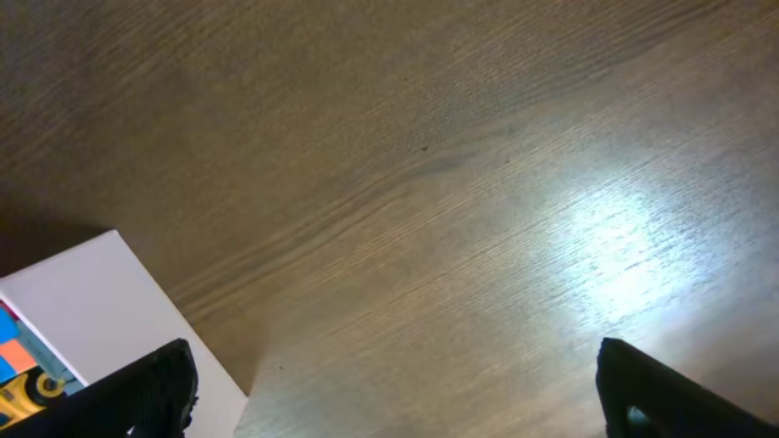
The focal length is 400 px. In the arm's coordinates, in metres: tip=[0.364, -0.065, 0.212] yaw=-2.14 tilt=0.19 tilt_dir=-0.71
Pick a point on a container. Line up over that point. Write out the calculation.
Container: pixel (85, 305)
Going straight down, the gripper lands at: (379, 196)
Offset right in the image ~ -0.191 m
Offset up in the image ~ -0.062 m
Image right, in the arm's axes = (cos(yaw), sin(yaw)) = (cos(-2.14), sin(-2.14)) = (-0.539, -0.842)
Image up, in the arm's axes = (-sin(yaw), cos(yaw)) = (0.842, -0.539)
Move = offset right * image right + offset up * image up = -0.191 * (-0.539, -0.842) + (-0.062) * (0.842, -0.539) = (0.051, 0.194) m
Goal = tip + move = (0.364, -0.065) + (0.051, 0.194) = (0.415, 0.129) m
Length of the move = sqrt(0.051**2 + 0.194**2) = 0.201 m
Lined up already (within 0.02 m)? 0.201 >= 0.02, so no
